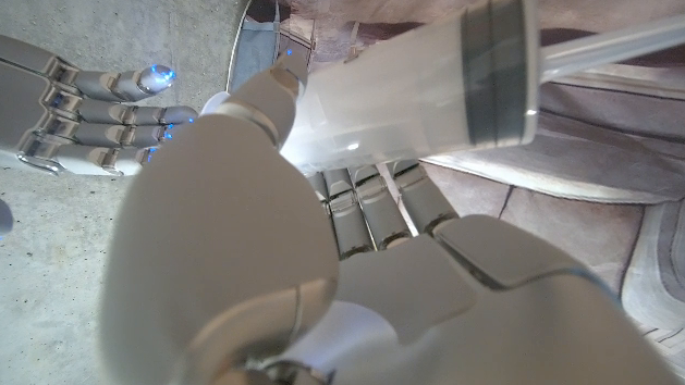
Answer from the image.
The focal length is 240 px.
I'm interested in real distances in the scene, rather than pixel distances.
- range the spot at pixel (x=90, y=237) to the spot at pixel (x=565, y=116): 1165 mm.
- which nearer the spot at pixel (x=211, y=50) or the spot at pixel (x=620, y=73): The spot at pixel (x=620, y=73).
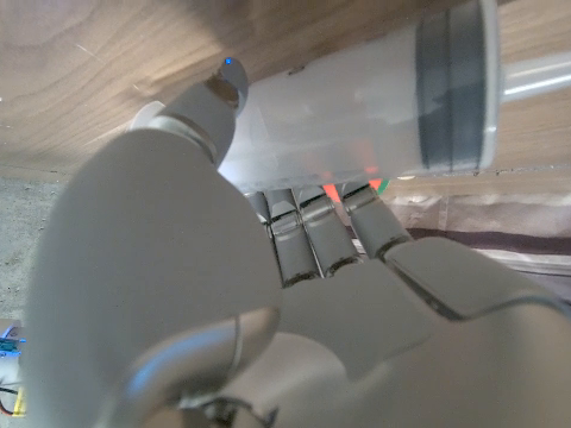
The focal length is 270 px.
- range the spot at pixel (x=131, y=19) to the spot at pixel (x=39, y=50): 64 mm.
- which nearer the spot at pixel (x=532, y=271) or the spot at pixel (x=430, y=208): The spot at pixel (x=532, y=271).
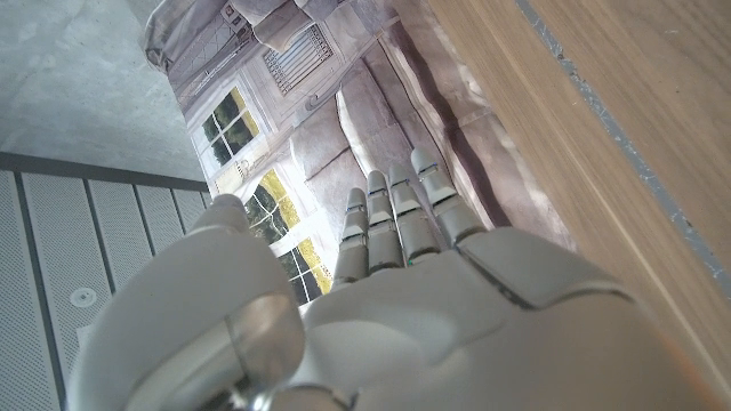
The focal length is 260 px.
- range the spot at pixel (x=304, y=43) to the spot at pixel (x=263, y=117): 230 mm.
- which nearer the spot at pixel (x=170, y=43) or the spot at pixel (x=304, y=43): The spot at pixel (x=304, y=43).
